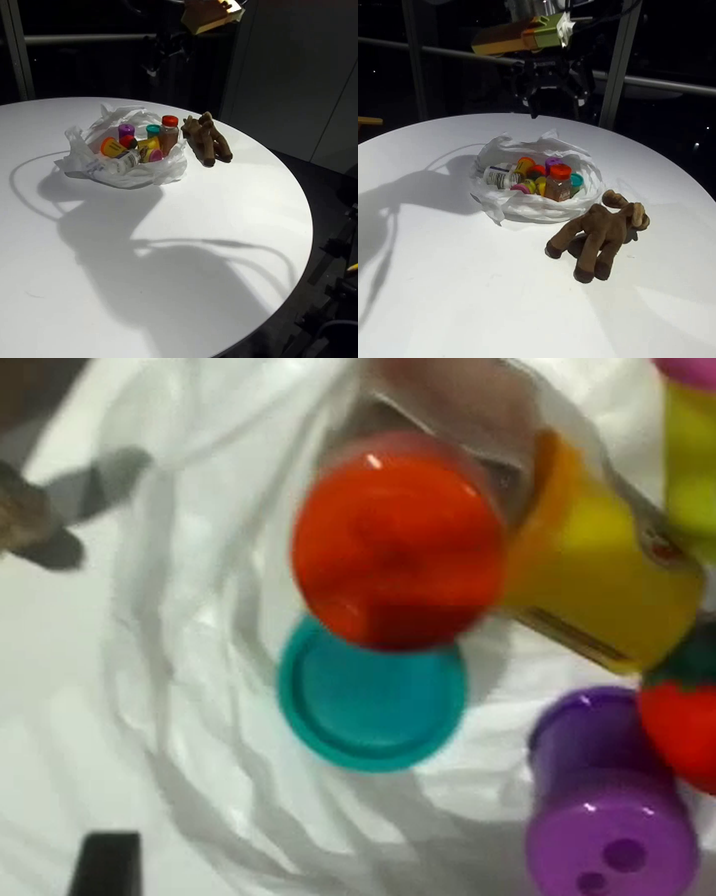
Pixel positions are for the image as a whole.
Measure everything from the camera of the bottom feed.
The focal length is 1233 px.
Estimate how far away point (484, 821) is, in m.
0.399
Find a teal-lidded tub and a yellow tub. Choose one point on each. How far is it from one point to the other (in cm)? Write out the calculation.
Teal-lidded tub: at (376, 694), depth ≈ 33.3 cm
Yellow tub: at (610, 565), depth ≈ 31.3 cm
Gap in the image plane ≈ 6.6 cm
Depth gap = 33.3 − 31.3 = 2.0 cm
Distance = √(gap in the image plane² + depth gap²) = √(6.6² + 2.0²) = 6.9 cm
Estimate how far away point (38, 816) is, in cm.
45.0
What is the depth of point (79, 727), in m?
0.425
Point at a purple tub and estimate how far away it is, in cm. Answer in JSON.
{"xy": [610, 818], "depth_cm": 33.0}
